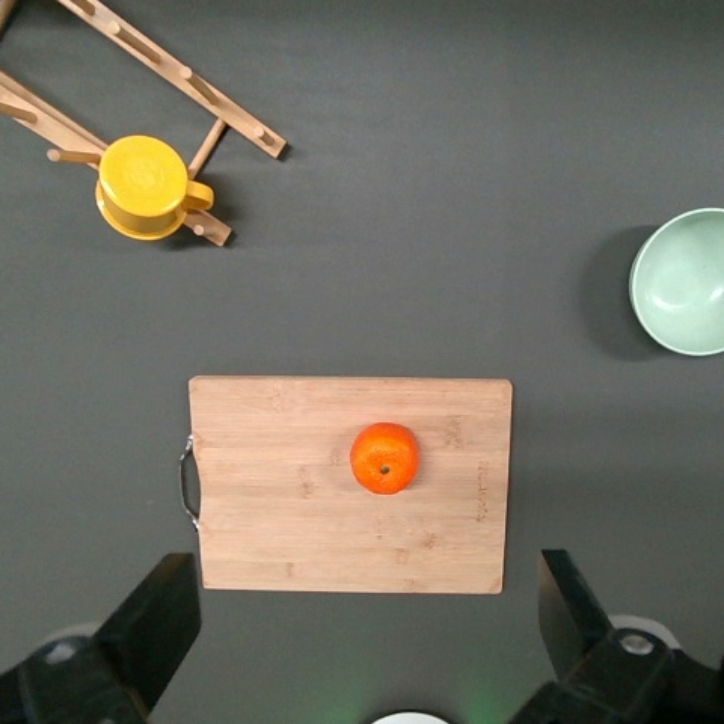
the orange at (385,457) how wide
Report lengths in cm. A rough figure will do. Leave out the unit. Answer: 7
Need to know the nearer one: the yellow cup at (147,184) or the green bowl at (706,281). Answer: yellow cup
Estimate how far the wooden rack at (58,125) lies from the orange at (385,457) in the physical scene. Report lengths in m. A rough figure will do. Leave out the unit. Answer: 0.42
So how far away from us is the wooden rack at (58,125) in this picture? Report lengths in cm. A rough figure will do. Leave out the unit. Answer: 51
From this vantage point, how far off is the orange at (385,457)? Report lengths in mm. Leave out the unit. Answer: 551
